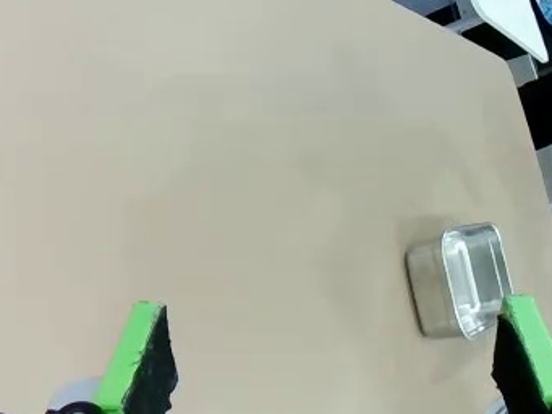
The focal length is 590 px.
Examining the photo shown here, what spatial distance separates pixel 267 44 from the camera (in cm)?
56.1

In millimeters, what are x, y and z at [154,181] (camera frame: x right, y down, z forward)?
(-89, -17, 423)

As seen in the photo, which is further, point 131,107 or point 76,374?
point 131,107

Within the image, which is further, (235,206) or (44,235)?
(235,206)

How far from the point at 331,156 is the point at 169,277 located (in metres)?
0.250

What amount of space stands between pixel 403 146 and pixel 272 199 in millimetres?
270

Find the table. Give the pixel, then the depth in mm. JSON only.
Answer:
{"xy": [135, 80], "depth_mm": 429}

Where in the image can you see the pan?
[462, 278]

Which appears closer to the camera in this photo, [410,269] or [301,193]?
[301,193]

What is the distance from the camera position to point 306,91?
0.593 m

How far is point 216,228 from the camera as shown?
45.8 cm

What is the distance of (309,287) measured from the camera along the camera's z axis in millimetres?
523

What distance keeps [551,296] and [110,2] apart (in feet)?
3.094

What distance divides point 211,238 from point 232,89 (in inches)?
5.50

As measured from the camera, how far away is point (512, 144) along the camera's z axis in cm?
106.1

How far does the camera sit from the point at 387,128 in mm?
698

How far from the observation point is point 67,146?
14.74 inches

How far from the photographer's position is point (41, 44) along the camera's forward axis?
373mm

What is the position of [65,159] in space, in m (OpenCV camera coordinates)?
(-0.139, -0.029, 0.371)
